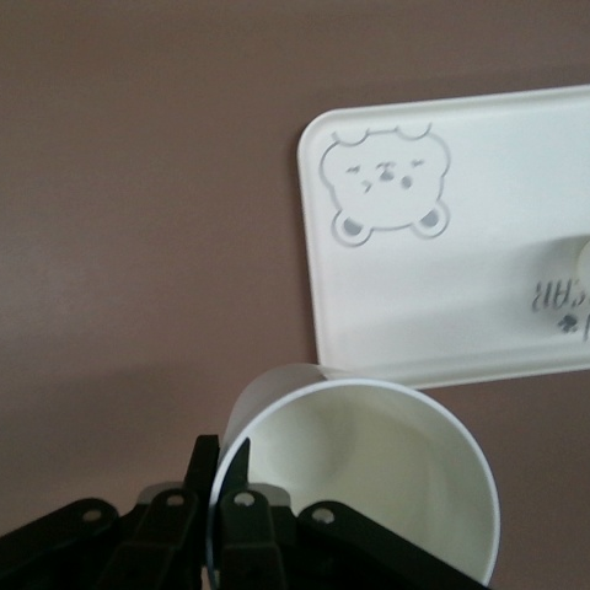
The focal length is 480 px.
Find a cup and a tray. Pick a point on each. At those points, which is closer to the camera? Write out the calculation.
Cup: at (371, 445), depth: about 19.9 cm
Tray: at (452, 209), depth: about 37.8 cm
Compare the depths: 19.9 < 37.8
Closer: cup
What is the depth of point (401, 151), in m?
0.374
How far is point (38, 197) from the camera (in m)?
0.369
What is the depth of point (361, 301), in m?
0.378
